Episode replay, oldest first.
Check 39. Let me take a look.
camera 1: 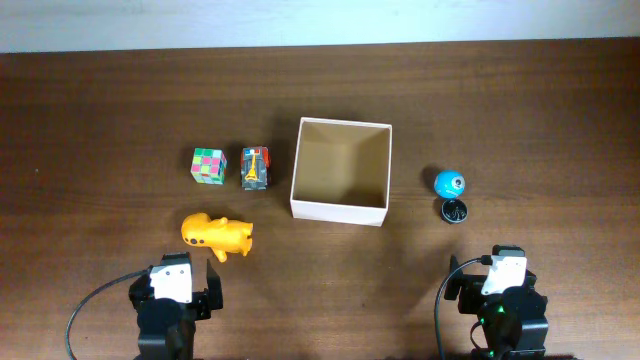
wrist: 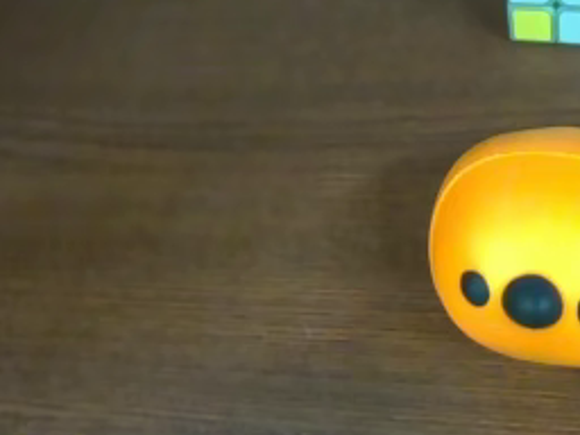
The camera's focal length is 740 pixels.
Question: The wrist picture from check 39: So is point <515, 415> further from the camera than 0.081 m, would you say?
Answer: yes

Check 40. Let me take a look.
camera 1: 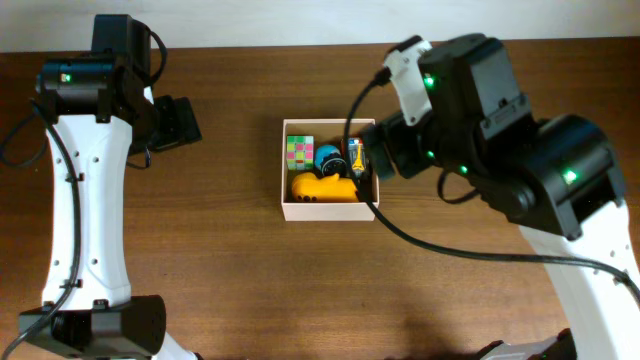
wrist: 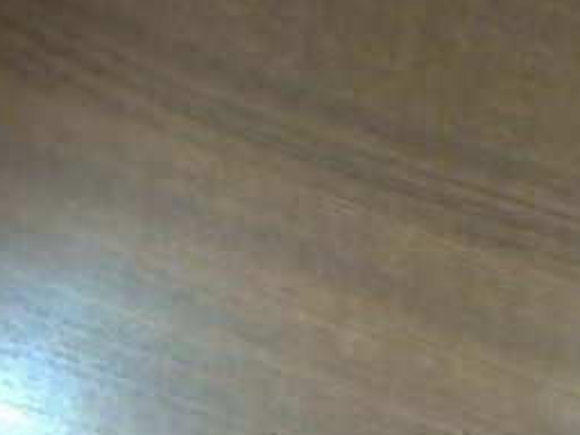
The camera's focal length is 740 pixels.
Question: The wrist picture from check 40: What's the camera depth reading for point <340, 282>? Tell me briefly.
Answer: Along the camera's viewing axis, point <340, 282> is 0.379 m out.

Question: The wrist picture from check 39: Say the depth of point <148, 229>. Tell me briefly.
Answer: The image puts point <148, 229> at a depth of 0.289 m.

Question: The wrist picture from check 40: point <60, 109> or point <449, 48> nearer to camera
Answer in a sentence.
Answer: Of the two, point <60, 109> and point <449, 48>, the one nearest the camera is point <449, 48>.

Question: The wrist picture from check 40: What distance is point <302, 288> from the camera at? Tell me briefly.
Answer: Point <302, 288> lies at roughly 0.386 m from the camera.

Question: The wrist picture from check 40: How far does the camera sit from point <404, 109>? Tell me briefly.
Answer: The camera depth at point <404, 109> is 0.359 m.

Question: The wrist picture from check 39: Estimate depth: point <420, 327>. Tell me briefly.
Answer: Point <420, 327> is at a depth of 0.226 m.

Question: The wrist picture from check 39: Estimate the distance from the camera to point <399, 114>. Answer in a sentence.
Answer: Relative to the camera, point <399, 114> sits at a depth of 0.282 m.

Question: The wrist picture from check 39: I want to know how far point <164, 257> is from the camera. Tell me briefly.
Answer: The camera depth at point <164, 257> is 0.278 m.

